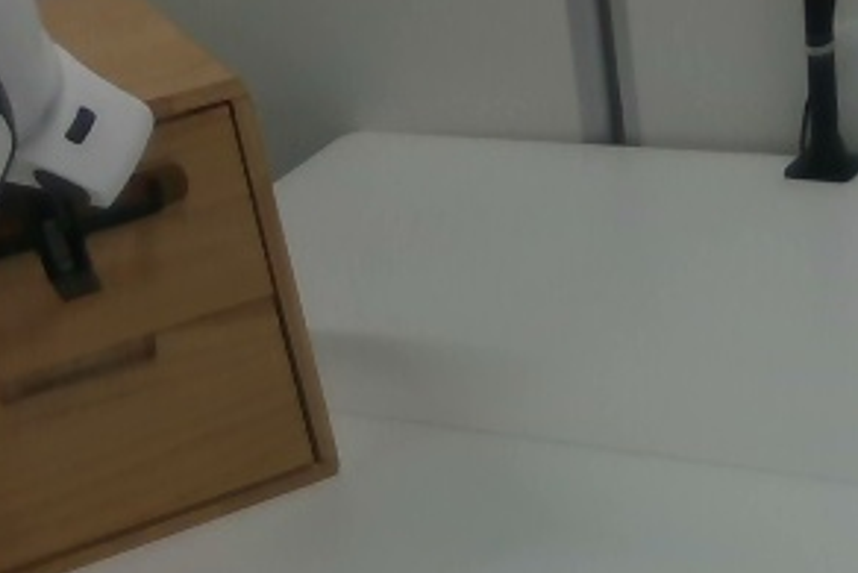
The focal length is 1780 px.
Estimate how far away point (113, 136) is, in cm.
102.1
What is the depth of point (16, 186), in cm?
105.9
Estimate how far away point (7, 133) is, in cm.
94.3
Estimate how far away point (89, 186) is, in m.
1.015
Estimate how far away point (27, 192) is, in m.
1.069
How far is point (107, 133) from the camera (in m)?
1.020
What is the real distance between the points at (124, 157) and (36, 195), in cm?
8.4
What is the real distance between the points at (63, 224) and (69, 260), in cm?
2.3
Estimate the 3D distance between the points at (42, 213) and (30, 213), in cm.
0.7
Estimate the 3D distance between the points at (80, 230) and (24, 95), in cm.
17.5
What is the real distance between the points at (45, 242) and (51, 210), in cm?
5.6
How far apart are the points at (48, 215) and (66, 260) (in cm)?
2.9
